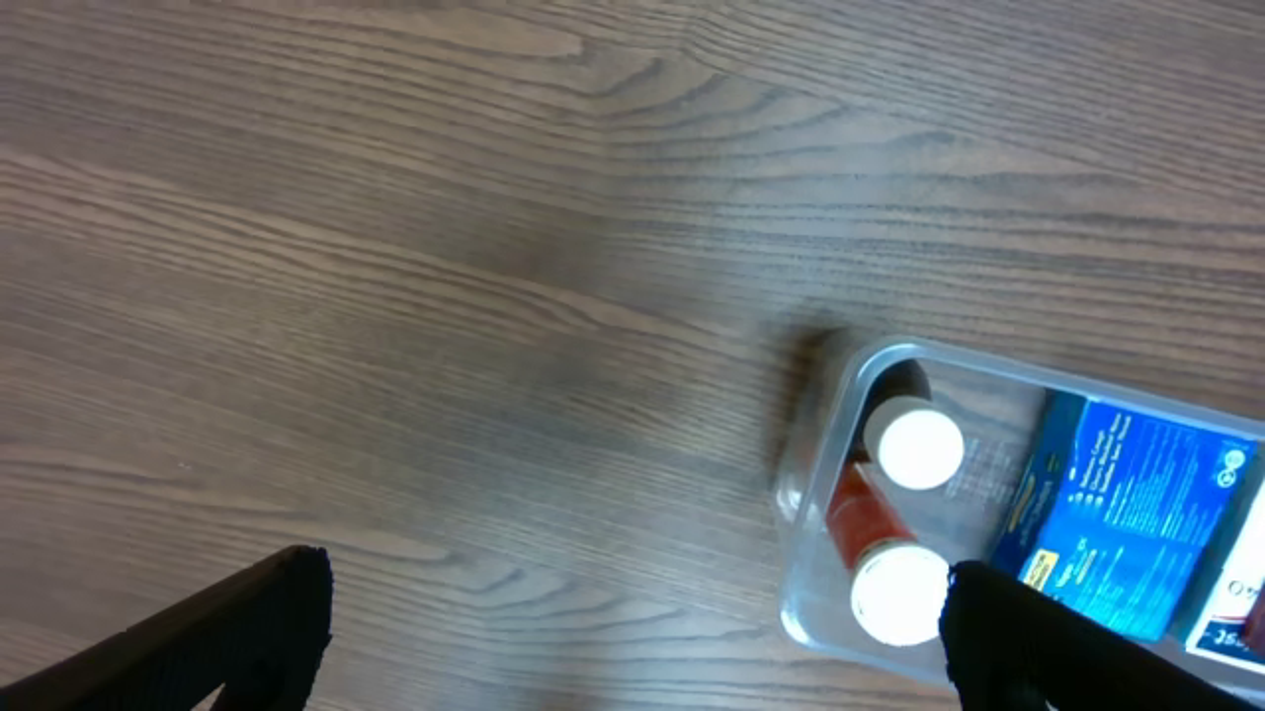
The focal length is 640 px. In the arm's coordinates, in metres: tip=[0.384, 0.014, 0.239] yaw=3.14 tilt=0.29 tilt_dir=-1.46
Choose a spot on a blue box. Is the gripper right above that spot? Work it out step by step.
Blue box: at (1135, 474)
Where the gripper would land: (651, 342)
Gap right in the picture ≈ 0.230 m
Gap up in the picture ≈ -0.056 m
Picture right, in the arm's axes = (cos(yaw), sin(yaw)) = (cos(3.14), sin(3.14)) = (-1.000, 0.002)
Picture up, in the arm's axes = (-sin(yaw), cos(yaw)) = (-0.002, -1.000)
Move = gap right × picture right + gap up × picture up = 0.230 × (-1.000, 0.002) + (-0.056) × (-0.002, -1.000) = (-0.230, 0.056) m
Target = tip + move = (0.384, 0.014) + (-0.230, 0.056) = (0.154, 0.070) m
Length of the move = √((-0.230)² + 0.056²) = 0.237 m
Lined up (within 0.02 m)? 0.237 ≥ 0.02, so no
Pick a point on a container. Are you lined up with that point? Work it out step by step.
Container: at (991, 392)
Where the gripper would land: (651, 342)
Gap right in the picture ≈ 0.178 m
Gap up in the picture ≈ -0.025 m
Picture right, in the arm's axes = (cos(yaw), sin(yaw)) = (cos(3.14), sin(3.14)) = (-1.000, 0.002)
Picture up, in the arm's axes = (-sin(yaw), cos(yaw)) = (-0.002, -1.000)
Move = gap right × picture right + gap up × picture up = 0.178 × (-1.000, 0.002) + (-0.025) × (-0.002, -1.000) = (-0.178, 0.025) m
Target = tip + move = (0.384, 0.014) + (-0.178, 0.025) = (0.206, 0.039) m
Length of the move = √((-0.178)² + 0.025²) = 0.180 m
Lined up (within 0.02 m)? 0.180 ≥ 0.02, so no
